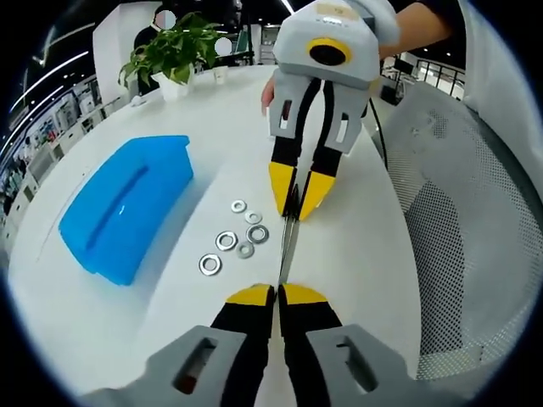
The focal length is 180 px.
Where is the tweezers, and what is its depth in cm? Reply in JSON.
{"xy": [284, 249], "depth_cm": 14.5}
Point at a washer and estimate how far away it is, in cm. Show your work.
Position in the image: (233, 242)
Edge pixels: (218, 249), (234, 233)
Size in pixels = √((234 - 218)² + (249 - 233)²) = 23 px
True size ≈ 1.9 cm
Depth = focal length × true size / size in pixels = 180 × 1.9 / 23 = 14.9 cm
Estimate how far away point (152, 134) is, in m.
0.302
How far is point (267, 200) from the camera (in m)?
0.181
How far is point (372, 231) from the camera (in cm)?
15.6
